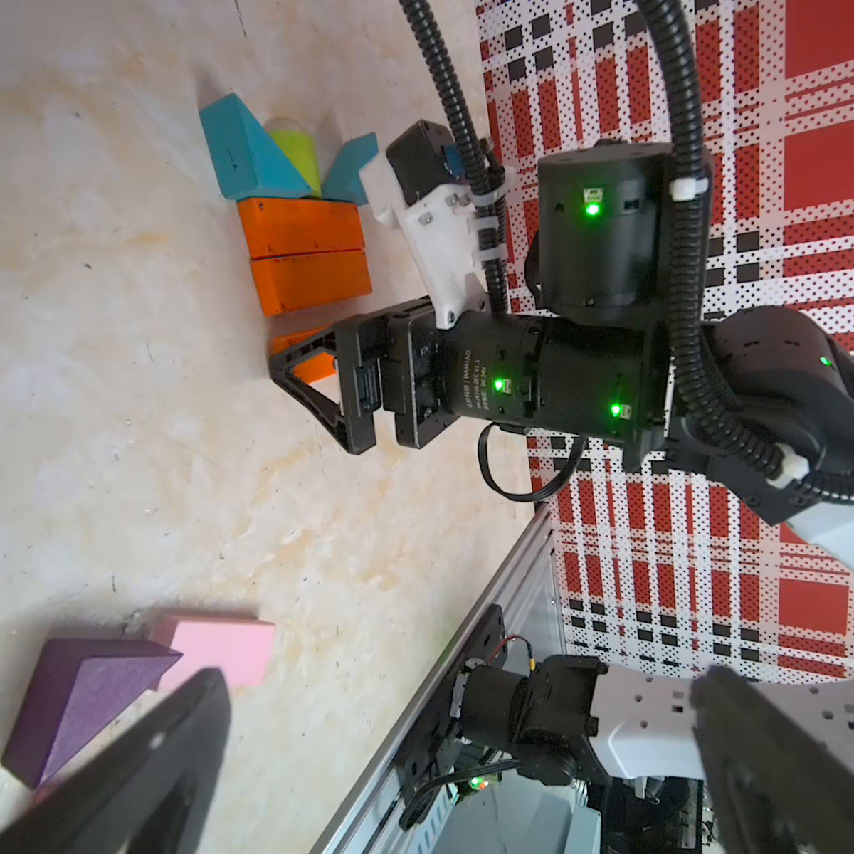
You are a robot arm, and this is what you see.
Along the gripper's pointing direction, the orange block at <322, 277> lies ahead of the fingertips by 0.244 metres.
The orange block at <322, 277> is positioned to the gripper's left.
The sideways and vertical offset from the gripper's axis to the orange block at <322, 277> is 0.086 metres to the left and 0.028 metres up.
